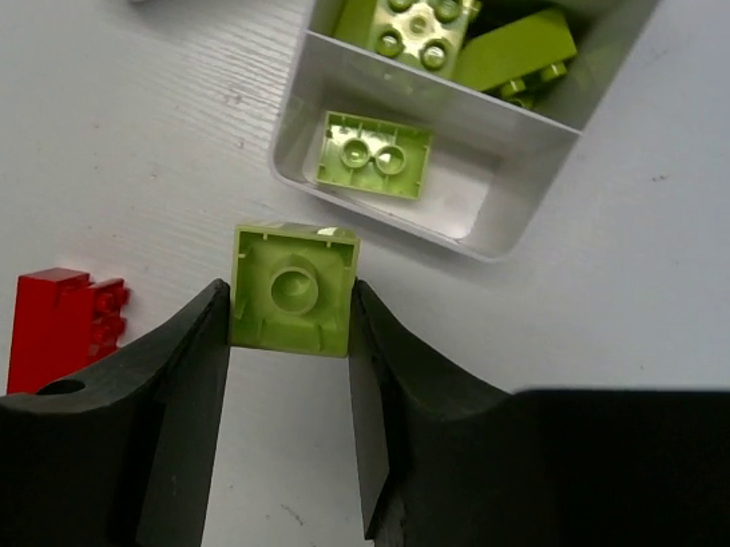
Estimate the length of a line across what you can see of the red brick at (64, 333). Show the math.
Actual span ≈ 4.9 cm
Edges: (12, 328), (119, 339)
Span in the image = √((119 - 12)² + (339 - 328)²) = 108 px
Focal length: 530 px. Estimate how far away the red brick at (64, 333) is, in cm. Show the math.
Distance = focal length × actual span / span in the image = 530 × 4.9 / 108 = 24.0 cm
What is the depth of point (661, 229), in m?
0.24
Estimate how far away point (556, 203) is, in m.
0.25
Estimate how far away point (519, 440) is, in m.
0.04
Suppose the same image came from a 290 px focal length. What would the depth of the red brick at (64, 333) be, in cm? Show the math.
Distance = focal length × actual span / span in the image = 290 × 4.9 / 108 = 13.2 cm
